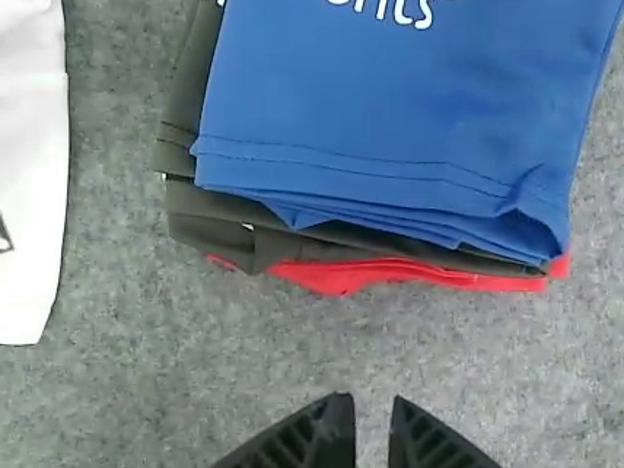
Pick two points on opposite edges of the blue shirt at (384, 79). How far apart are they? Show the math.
True size ≈ 14.2 cm
Edge pixels: (215, 55), (590, 109)
Apparent size = sqrt((590 - 215)^2 + (109 - 55)^2) = 379 px
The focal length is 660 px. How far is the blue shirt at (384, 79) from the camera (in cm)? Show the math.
Distance from the camera = focal length * true size / apparent size = 660 * 14.2 / 379 = 24.7 cm
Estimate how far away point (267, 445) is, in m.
0.117
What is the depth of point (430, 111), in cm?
24.0
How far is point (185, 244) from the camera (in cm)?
25.6
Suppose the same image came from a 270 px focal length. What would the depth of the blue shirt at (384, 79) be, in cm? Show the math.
Distance from the camera = focal length * true size / apparent size = 270 * 14.2 / 379 = 10.1 cm
